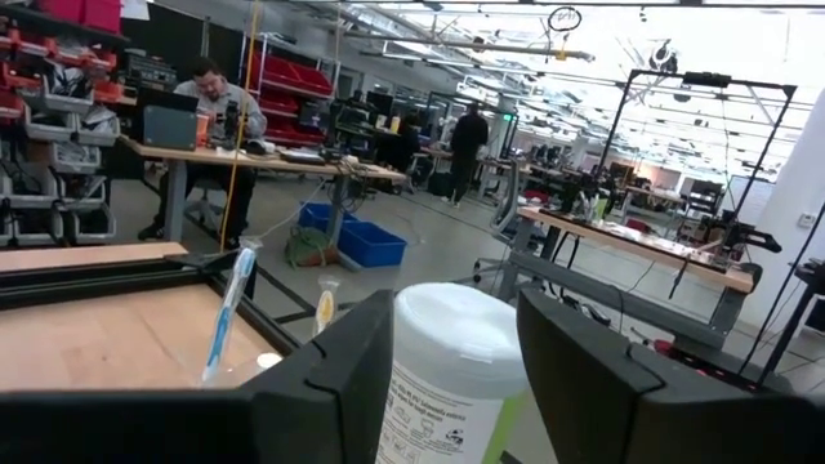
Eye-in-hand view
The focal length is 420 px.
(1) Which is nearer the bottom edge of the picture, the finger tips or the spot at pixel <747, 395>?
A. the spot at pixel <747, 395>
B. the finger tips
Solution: A
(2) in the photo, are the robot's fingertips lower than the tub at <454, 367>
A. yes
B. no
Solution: B
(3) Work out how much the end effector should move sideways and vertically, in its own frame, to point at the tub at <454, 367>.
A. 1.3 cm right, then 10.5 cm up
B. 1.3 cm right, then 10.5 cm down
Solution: B
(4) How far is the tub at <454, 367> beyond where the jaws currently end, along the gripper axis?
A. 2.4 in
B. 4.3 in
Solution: B
